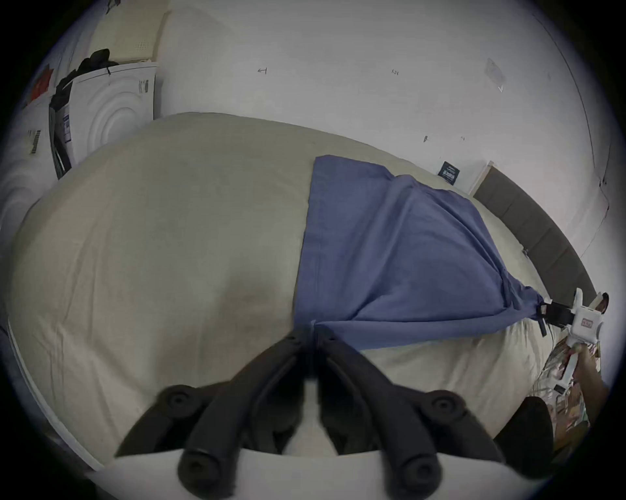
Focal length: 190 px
[request] Which is further into the scene, the spot at pixel (167,330) or the spot at pixel (153,251)?
[reply] The spot at pixel (153,251)
[request] distance from camera to the spot at pixel (199,276)? No need to be exact.
[reply] 0.16 metres
[request] Which is nearest the camera out of the spot at pixel (304,100) and the spot at pixel (203,264)?
[reply] The spot at pixel (203,264)
[request] Quick check: how far is the spot at pixel (153,251) from the spot at pixel (199,276)? No need to be exact.
[reply] 0.07 metres
